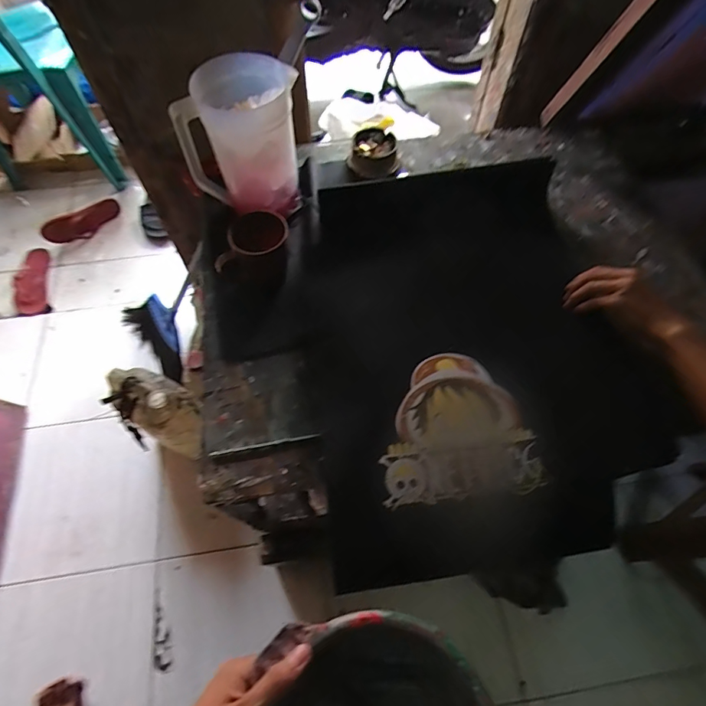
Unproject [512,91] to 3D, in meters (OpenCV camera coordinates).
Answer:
(0.322, -0.528, 0.879)

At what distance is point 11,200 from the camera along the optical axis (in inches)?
64.01

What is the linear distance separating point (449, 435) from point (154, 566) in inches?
35.97

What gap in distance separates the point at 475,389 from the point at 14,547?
1.169 metres

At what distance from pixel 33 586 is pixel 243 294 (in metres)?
0.953

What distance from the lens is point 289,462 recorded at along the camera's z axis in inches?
22.43

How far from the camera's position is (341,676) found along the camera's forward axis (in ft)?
1.307

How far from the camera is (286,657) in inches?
13.61

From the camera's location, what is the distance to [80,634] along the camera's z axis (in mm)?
1022

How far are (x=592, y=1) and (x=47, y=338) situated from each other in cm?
165.2

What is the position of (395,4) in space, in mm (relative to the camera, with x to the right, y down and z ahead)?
(153, -1252, 1568)

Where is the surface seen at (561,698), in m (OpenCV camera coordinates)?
(0.449, 0.744, 0.937)

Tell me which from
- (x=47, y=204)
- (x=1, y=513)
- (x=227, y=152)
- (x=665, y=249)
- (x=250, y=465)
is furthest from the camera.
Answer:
(x=47, y=204)

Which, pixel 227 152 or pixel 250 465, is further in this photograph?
pixel 227 152

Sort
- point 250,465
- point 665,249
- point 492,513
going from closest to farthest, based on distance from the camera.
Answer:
point 250,465, point 665,249, point 492,513

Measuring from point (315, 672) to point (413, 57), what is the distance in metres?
2.121

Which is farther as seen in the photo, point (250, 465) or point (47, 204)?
point (47, 204)

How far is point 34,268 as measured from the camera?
1.494 m

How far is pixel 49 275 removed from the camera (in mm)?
1503

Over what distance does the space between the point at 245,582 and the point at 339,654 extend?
72.4cm

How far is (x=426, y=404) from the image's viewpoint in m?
0.564

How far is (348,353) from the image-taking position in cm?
62.2

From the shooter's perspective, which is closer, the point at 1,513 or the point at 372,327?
the point at 372,327
